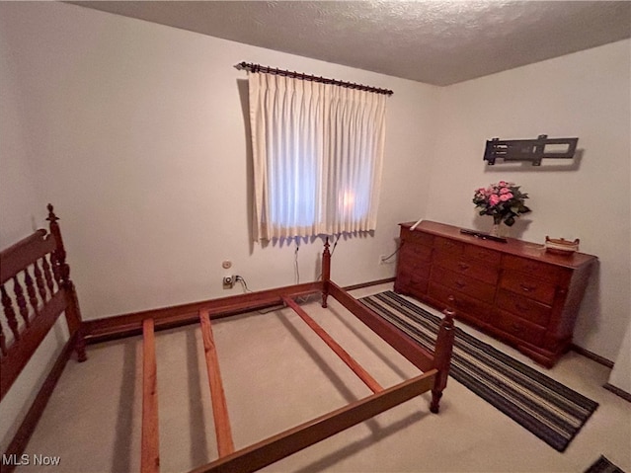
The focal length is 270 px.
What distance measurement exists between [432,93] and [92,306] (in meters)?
4.10

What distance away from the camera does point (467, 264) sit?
2581mm

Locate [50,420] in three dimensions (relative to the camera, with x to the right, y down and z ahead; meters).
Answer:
(-1.49, 1.03, 1.53)

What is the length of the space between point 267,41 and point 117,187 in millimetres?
1657

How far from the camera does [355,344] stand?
2.30 metres

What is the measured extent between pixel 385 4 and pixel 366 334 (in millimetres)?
2412

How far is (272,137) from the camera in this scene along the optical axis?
244 centimetres

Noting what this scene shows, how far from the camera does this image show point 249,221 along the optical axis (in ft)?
8.61

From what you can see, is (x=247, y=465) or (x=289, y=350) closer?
(x=247, y=465)

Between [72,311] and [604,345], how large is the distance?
4.07 meters

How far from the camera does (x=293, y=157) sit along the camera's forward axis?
258 cm

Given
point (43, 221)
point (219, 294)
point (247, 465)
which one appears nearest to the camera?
point (247, 465)

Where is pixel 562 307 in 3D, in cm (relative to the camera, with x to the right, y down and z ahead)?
(183, 53, 202)

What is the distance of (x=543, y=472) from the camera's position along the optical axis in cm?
137

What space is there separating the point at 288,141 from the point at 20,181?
1.87 m

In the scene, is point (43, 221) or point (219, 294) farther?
point (219, 294)

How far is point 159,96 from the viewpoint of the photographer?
2.08 metres

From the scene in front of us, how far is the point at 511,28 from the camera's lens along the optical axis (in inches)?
73.5

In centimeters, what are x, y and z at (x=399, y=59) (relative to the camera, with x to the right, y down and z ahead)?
(77, -162, 250)

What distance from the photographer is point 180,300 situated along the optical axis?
250 centimetres

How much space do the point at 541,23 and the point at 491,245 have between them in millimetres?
1610

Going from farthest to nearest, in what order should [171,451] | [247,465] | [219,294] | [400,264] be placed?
[400,264]
[219,294]
[171,451]
[247,465]

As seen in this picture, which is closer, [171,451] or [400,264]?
[171,451]
